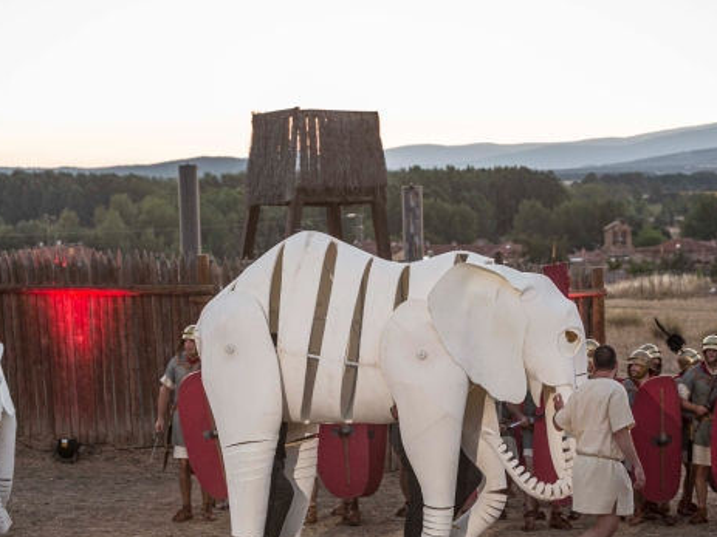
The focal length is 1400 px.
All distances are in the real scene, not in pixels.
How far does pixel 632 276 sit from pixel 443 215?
18.2m

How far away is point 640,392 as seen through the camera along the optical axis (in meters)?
12.1

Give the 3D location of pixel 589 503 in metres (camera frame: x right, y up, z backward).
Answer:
(1.54, -1.58, -9.37)

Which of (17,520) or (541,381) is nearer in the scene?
(541,381)

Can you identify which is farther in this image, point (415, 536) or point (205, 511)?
point (205, 511)

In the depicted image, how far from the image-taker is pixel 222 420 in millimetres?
10614

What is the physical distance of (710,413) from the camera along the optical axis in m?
12.1

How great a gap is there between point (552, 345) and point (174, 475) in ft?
23.0

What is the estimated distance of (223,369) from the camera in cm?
1054

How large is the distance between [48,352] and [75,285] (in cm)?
90

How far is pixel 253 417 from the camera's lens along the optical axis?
10.4m

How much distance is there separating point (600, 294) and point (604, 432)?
24.1 feet

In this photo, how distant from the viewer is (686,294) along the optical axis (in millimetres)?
44436

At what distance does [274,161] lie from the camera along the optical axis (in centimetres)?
1722

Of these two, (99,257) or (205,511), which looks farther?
(99,257)

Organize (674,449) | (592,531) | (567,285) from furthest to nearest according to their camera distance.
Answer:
(567,285), (674,449), (592,531)

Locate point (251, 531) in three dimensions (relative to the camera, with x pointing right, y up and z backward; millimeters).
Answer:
(-810, -1995, -10579)

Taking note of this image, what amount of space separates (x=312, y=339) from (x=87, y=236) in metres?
69.8

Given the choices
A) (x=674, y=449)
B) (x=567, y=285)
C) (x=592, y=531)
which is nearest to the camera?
(x=592, y=531)

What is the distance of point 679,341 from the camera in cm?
1348

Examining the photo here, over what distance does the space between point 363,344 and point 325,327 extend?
0.30 meters

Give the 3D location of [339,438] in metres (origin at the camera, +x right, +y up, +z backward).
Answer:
(-0.16, -1.50, -12.34)

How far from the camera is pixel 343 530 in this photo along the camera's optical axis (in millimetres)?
12565
